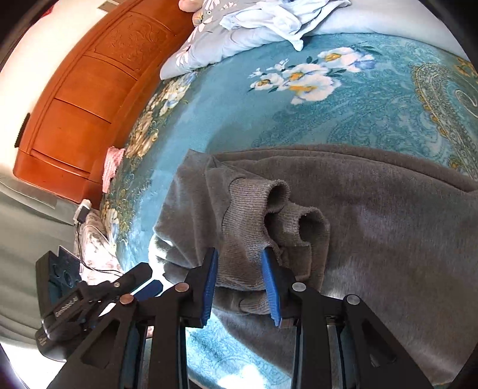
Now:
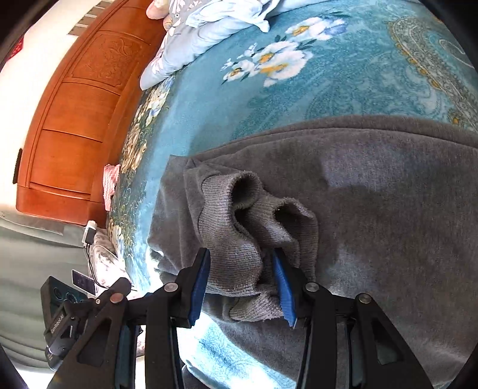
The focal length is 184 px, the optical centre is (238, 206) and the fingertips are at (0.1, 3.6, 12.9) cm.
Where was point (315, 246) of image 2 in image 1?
[326, 251]
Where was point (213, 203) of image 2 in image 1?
[243, 204]
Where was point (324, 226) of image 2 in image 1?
[334, 235]
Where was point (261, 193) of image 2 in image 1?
[287, 201]
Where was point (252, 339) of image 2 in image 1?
[254, 332]
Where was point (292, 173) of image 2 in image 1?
[311, 187]
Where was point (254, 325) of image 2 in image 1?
[259, 319]
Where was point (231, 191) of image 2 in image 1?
[267, 197]
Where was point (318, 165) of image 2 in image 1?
[335, 185]
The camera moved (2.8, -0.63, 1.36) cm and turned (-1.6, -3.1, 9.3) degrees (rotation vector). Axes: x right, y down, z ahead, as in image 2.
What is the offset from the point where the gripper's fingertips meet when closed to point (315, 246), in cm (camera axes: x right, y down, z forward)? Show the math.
In image 1: (326, 251)
Lens distortion: too large to triangulate
Estimated depth: about 11.2 cm
Right of the camera: about 5.1 cm
Down from the camera: about 2.7 cm
Offset = (right, down, depth) - fingertips = (5.1, 2.7, 11.2) - (0.1, 3.6, 12.9) = (5.0, -0.9, -1.7) cm
Between the fingers? maybe
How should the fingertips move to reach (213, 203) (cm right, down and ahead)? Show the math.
In image 1: (243, 204)
Lens distortion: small
Without the rotation = (243, 204) rotated by (1.6, 3.1, -9.3) degrees = (252, 197)
Parallax in x = 252 - 213 = 39 px
Pixels from centre = 252 - 238 = 14 px
Depth = (focal length * move right - pixels from centre * move ahead) / parallax = (184 * 2.8 - 14 * 1.36) / 39 = (515.2 - 19.04) / 39 = 496.16 / 39 = 12.7 cm
Right of the camera = (x - centre x) * depth / focal length = (213 - 238) * 12.7 / 184 = -1.7 cm
Down from the camera = (y - centre y) * depth / focal length = (203 - 206) * 12.7 / 184 = -0.2 cm
Offset = (right, down, depth) - fingertips = (-1.7, -0.2, 12.7) - (0.1, 3.6, 12.9) = (-1.8, -3.8, -0.2) cm
Between the fingers? no
